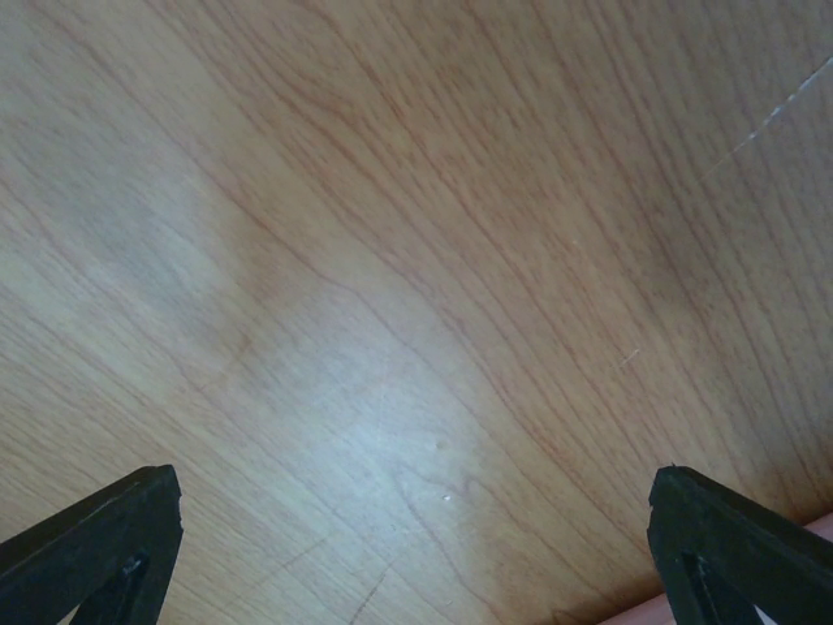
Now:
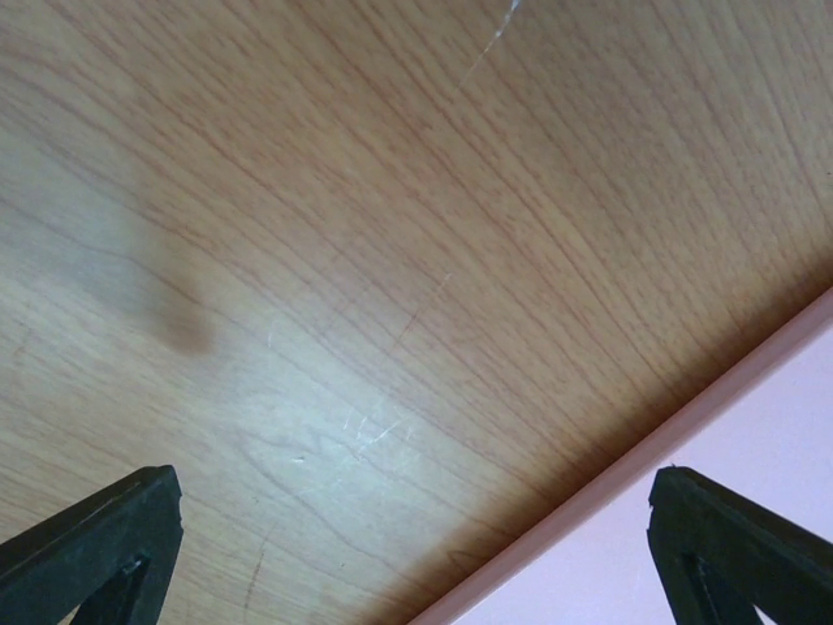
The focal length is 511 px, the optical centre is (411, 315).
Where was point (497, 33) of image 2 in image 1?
[752, 135]
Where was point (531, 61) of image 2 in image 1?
[775, 165]
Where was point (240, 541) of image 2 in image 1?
[366, 562]
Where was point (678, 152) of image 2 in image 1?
out of view
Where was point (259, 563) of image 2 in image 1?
[377, 586]
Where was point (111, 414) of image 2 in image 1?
[292, 428]
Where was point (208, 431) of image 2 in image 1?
[372, 458]
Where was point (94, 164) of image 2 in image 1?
[352, 205]
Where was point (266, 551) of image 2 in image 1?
[386, 576]
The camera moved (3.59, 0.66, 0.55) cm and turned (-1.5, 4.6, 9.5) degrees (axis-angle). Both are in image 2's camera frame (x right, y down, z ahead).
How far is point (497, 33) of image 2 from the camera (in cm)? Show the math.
Same point in image 1: (752, 135)
Lens distortion: small
With the camera's turn undone = (752, 135) rotated by (1.5, -4.6, -9.5) degrees = (665, 80)
Parallax in x = 665 - 497 = 168 px
Pixels from centre = 665 - 411 = 254 px
Depth = (focal length * move right - pixels from centre * move ahead) / parallax = (511 * 3.59 - 254 * 0.55) / 168 = (1834.49 - 139.7) / 168 = 1694.79 / 168 = 10.1 cm
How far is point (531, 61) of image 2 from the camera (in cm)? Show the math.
Same point in image 1: (775, 165)
Lens distortion: small
With the camera's turn undone = (775, 165) rotated by (1.5, -4.6, -9.5) degrees = (691, 106)
Parallax in x = 691 - 531 = 160 px
Pixels from centre = 691 - 411 = 280 px
Depth = (focal length * move right - pixels from centre * move ahead) / parallax = (511 * 3.59 - 280 * 0.55) / 160 = (1834.49 - 154) / 160 = 1680.49 / 160 = 10.5 cm
